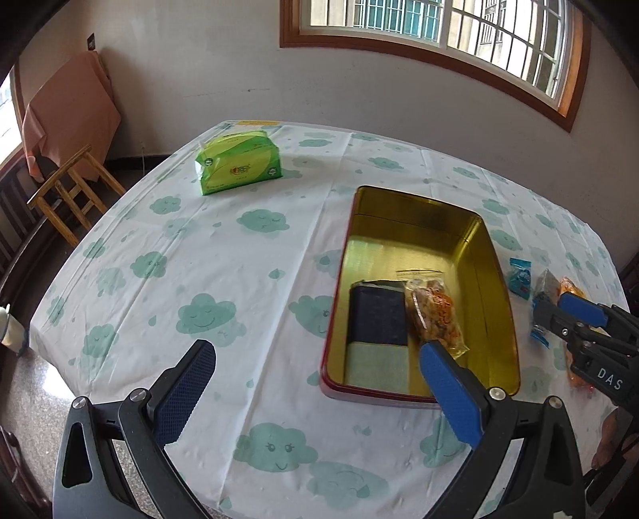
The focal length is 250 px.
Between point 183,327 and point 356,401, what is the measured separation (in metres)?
0.18

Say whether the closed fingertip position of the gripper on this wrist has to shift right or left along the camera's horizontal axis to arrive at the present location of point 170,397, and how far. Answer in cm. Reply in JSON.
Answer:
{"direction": "left", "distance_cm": 5.0}

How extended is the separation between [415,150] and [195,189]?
470mm

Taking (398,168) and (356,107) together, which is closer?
(398,168)

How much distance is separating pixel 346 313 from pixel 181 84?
1.69 m

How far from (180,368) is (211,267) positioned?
205mm

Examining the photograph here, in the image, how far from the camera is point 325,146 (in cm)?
46.1

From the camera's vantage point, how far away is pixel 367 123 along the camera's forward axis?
1033 millimetres

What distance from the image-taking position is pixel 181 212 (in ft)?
1.07

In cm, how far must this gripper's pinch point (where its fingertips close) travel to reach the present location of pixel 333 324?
4.9

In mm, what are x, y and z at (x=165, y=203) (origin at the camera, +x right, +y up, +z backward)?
(-252, 113, -341)

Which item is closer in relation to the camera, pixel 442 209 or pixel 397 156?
pixel 442 209

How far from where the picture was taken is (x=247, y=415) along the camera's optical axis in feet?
0.57

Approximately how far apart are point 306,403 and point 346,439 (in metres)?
0.05

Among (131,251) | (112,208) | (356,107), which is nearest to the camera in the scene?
(131,251)

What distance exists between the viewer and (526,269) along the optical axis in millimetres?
247

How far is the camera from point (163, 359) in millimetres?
196

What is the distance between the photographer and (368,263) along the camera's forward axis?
0.28m

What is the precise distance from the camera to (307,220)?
315mm

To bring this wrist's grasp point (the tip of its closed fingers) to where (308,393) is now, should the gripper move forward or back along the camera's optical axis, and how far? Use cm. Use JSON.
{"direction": "forward", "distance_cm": 5.9}

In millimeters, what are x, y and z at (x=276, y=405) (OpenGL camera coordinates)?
(-34, -112, -182)

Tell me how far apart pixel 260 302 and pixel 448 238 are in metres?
0.26

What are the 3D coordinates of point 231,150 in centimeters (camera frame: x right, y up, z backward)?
(-13.2, 18.6, -33.0)

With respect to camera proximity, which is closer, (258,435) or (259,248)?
(258,435)

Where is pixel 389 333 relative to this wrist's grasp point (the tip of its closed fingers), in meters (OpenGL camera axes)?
(0.063, -0.020, -0.075)

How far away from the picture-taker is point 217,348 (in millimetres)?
209

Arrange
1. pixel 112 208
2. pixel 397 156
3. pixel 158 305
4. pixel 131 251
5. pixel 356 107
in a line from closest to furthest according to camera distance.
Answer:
1. pixel 158 305
2. pixel 131 251
3. pixel 112 208
4. pixel 397 156
5. pixel 356 107
